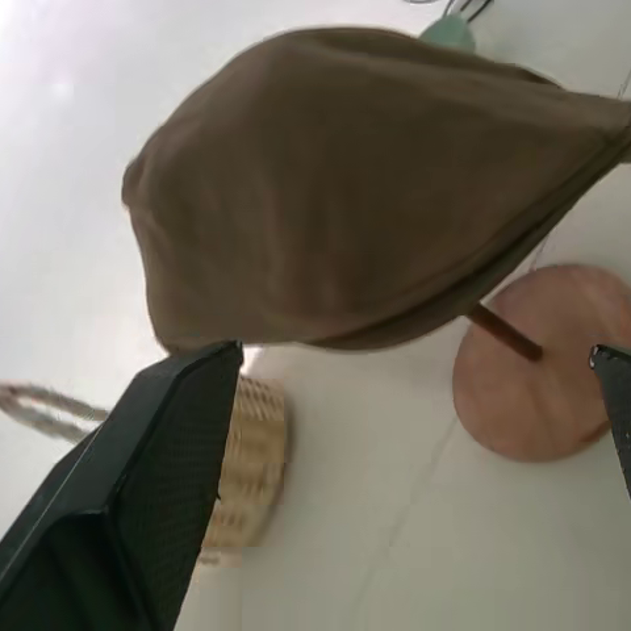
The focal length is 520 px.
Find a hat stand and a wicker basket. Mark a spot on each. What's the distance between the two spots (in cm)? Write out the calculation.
Hat stand: at (527, 395), depth: about 33.6 cm
Wicker basket: at (255, 450), depth: about 50.9 cm
Gap in the image plane: about 22.8 cm
Depth gap = 50.9 - 33.6 = 17.3 cm
Total distance = sqrt(gap in the image plane^2 + depth gap^2) = sqrt(22.8^2 + 17.3^2) = 28.6 cm
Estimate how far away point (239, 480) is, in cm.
49.3
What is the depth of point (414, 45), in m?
0.189
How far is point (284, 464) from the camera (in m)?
0.519
